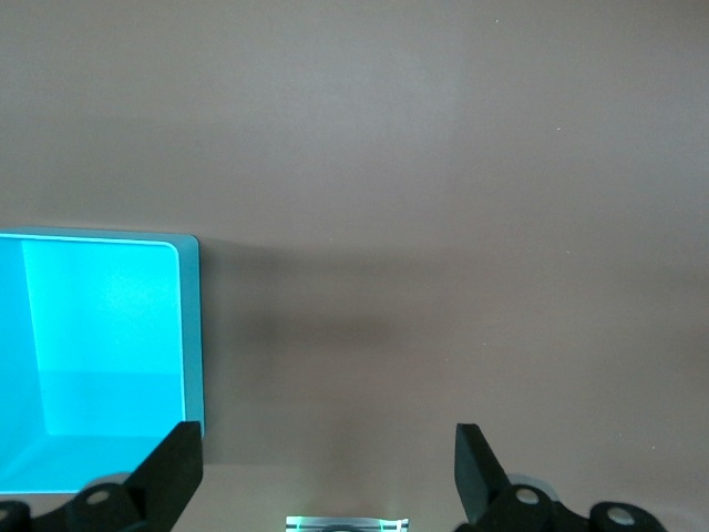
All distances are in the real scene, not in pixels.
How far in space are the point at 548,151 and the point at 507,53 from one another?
0.132 meters

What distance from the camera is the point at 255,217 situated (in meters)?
0.554

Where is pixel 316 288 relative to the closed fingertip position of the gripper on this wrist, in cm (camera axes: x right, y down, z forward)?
(-4.6, -3.8, 41.7)

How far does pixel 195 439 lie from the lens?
0.145m

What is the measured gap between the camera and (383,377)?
2.034 feet

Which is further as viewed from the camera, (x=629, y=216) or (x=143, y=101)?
(x=629, y=216)

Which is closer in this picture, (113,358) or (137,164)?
(137,164)

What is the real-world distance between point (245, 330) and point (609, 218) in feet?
1.712

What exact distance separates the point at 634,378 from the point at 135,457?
0.730 metres

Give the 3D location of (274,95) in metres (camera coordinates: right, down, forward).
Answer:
(-0.102, -0.212, 0.519)

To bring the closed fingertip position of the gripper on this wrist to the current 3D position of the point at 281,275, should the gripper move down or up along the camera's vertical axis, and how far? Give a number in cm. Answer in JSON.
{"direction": "up", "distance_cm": 5.6}

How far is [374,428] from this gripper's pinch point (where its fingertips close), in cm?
50.8

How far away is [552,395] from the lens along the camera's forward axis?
25.36 inches

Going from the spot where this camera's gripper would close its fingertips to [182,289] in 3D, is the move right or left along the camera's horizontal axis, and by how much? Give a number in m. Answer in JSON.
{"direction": "left", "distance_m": 0.186}

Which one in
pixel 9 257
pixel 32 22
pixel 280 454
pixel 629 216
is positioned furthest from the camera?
pixel 280 454

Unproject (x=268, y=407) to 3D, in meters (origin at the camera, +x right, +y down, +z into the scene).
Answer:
(-0.130, 0.198, 0.621)

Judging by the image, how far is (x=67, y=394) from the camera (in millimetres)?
592

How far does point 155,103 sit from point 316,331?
0.351 meters

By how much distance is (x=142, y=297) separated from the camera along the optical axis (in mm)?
567

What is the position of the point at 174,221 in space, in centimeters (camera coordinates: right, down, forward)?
(-23.6, -6.4, 54.9)

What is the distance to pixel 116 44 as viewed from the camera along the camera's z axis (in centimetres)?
49.5

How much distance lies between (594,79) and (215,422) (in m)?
0.691

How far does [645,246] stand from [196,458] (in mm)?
647

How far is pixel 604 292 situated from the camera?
0.608 metres

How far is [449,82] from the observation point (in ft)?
1.730

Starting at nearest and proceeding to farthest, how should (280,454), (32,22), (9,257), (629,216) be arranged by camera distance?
1. (32,22)
2. (9,257)
3. (629,216)
4. (280,454)

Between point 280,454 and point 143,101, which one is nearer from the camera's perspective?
point 143,101
